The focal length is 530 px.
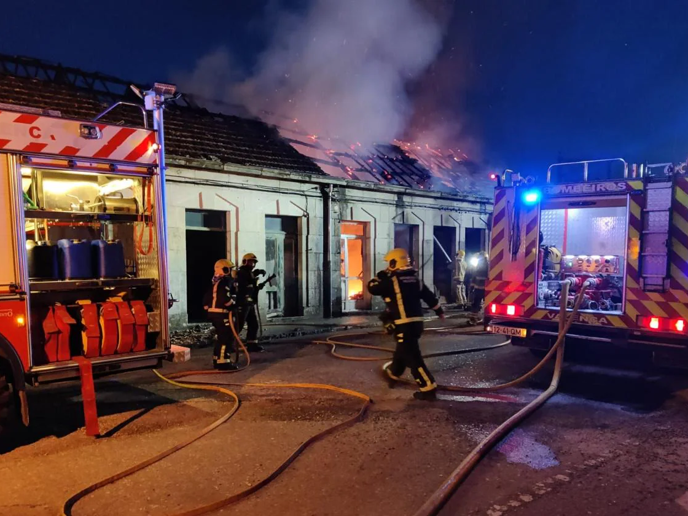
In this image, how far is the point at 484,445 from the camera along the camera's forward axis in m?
4.02

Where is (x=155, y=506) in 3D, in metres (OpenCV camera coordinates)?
(-1.16, 1.52, 3.22)

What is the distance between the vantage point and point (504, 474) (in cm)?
369

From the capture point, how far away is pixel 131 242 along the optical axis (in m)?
5.31

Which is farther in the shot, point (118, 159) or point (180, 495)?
point (118, 159)

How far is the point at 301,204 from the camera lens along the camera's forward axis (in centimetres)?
1227

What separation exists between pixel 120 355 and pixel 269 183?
292 inches

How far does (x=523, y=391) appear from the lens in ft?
19.5

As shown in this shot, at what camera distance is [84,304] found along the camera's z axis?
15.0 feet

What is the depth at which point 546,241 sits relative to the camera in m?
8.78

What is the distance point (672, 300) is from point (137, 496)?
18.4 feet

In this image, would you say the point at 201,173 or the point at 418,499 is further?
the point at 201,173

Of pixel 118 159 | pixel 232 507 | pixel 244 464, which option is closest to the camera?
pixel 232 507

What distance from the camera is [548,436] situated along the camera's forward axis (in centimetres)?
448

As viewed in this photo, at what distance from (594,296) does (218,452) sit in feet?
18.3

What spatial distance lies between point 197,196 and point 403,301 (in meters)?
6.25

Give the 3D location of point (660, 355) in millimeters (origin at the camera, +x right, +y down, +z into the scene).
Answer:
(3610, 1110, 6084)

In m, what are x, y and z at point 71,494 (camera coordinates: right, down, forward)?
(-1.78, 1.54, 3.42)

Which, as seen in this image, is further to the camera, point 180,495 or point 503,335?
point 503,335

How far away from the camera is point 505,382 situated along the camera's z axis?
250 inches

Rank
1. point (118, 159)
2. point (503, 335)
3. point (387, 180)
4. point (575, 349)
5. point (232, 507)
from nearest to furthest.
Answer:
point (232, 507)
point (118, 159)
point (575, 349)
point (503, 335)
point (387, 180)

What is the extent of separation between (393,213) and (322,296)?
10.5 ft

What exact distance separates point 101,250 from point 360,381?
331 cm
